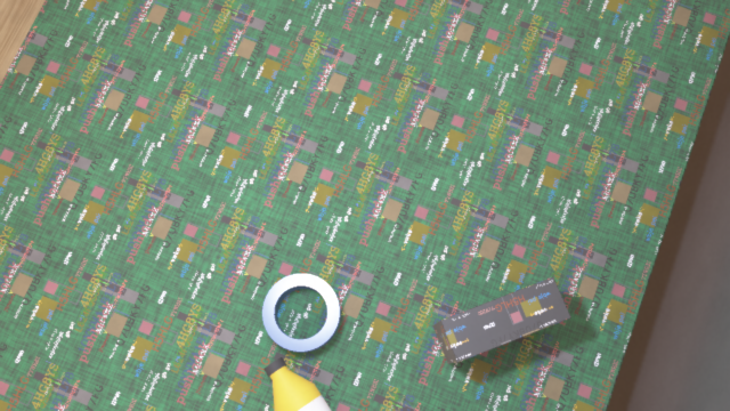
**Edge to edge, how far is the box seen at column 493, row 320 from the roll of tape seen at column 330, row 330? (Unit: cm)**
13.5

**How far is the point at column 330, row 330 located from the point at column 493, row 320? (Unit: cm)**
22.9

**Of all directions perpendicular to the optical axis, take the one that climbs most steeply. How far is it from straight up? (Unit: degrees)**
78

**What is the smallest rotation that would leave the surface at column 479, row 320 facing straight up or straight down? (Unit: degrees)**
0

